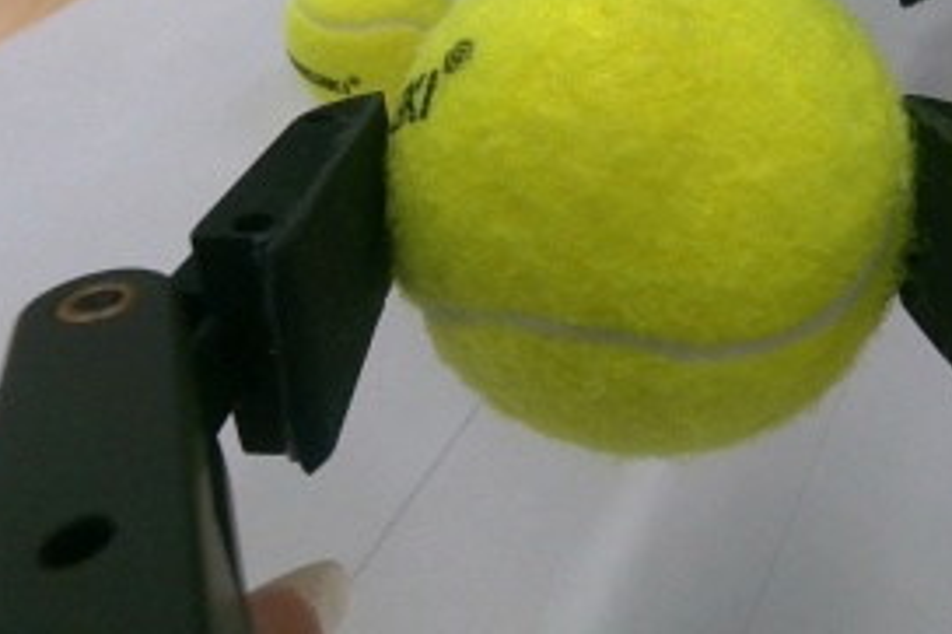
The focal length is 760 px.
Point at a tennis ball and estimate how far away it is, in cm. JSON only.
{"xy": [649, 155], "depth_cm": 8.1}
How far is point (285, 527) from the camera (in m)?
0.20
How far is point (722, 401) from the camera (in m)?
0.09
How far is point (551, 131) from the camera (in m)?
0.08
